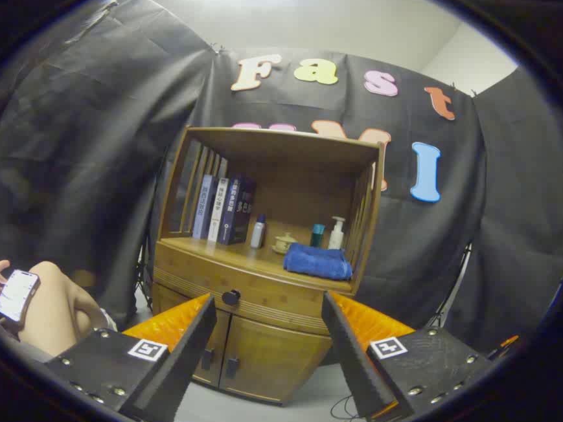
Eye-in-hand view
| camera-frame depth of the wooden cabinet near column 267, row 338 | 45 cm |
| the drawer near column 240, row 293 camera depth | 47 cm |
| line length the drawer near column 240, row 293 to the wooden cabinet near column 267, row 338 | 16 cm |
